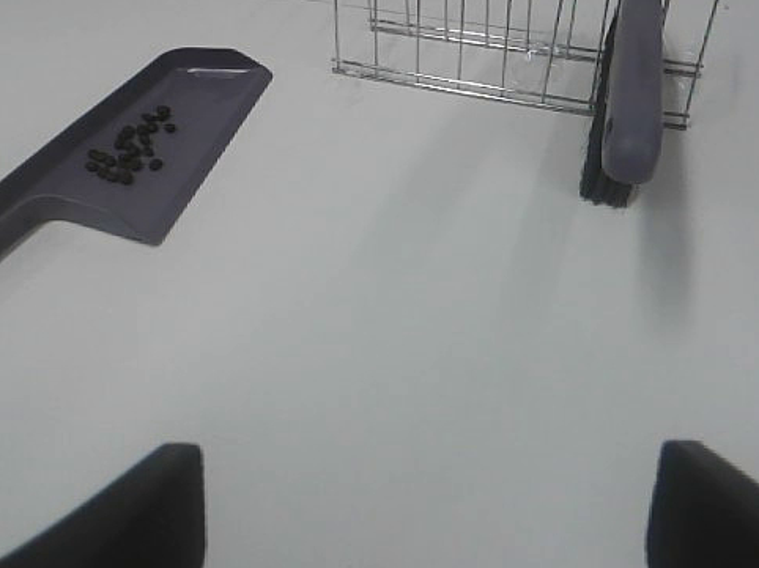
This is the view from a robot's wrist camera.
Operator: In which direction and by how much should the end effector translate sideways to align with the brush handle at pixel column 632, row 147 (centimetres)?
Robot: right 10.4 centimetres
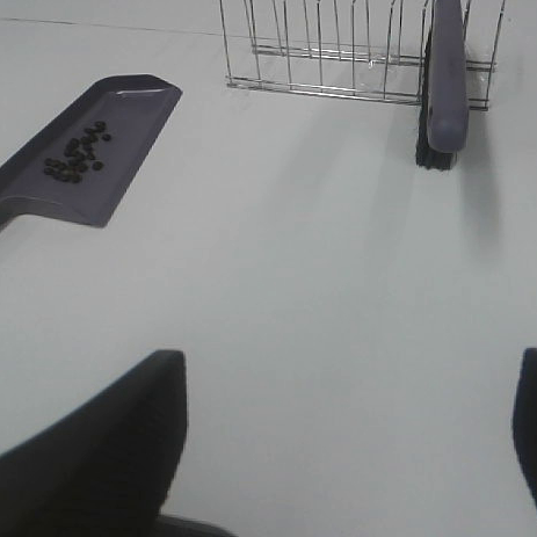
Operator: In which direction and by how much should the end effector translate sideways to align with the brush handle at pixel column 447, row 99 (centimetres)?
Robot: right 7.3 centimetres
